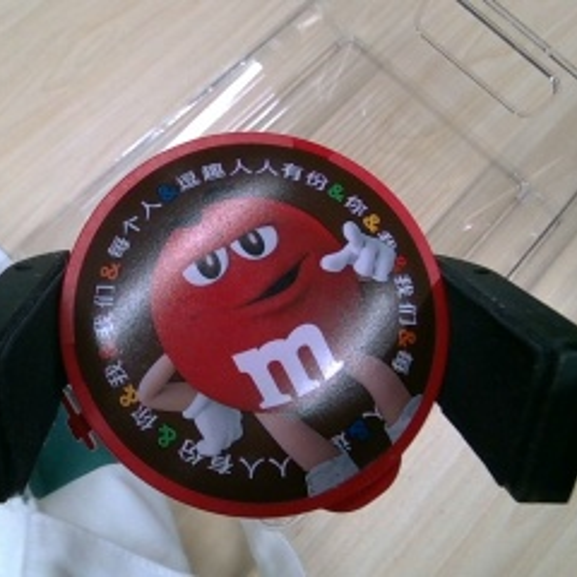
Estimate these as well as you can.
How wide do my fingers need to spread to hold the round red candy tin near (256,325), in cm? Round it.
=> Just about 7 cm.
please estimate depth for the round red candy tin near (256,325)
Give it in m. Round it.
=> I'd say 0.09 m.
